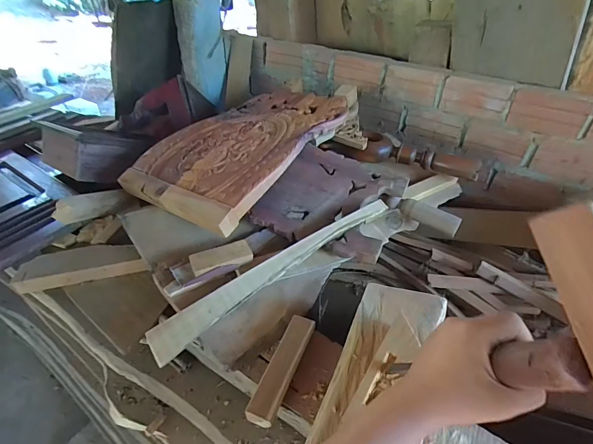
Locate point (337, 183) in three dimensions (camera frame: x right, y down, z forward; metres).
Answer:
(0.096, -0.090, 0.831)

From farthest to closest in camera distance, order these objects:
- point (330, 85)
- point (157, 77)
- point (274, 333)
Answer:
point (157, 77) > point (330, 85) > point (274, 333)

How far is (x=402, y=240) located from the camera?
3.514 ft

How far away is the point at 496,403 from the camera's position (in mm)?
264

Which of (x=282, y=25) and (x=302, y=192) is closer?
(x=302, y=192)

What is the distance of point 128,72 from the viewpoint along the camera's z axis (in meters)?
1.25

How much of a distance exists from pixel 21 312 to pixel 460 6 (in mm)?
1550

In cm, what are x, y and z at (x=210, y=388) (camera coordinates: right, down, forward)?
(-16.4, 31.9, 68.3)

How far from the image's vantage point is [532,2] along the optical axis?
32.56 inches

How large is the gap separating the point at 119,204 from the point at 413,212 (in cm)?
68.2

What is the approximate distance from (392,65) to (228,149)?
59.6cm

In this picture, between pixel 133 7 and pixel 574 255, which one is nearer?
pixel 574 255

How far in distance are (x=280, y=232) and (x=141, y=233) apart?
279mm

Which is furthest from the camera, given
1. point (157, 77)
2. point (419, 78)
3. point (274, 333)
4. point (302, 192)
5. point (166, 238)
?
point (157, 77)

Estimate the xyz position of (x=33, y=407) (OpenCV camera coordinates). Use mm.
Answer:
(-986, 696, 1343)

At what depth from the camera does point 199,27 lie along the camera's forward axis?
1.21 m

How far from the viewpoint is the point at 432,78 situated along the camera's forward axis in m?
1.03

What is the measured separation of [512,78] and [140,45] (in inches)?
45.81

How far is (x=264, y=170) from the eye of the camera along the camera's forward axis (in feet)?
2.43

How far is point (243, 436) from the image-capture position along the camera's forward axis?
0.61 m

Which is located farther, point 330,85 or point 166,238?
point 330,85

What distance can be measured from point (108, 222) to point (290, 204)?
0.45m

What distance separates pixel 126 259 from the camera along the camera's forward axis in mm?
747
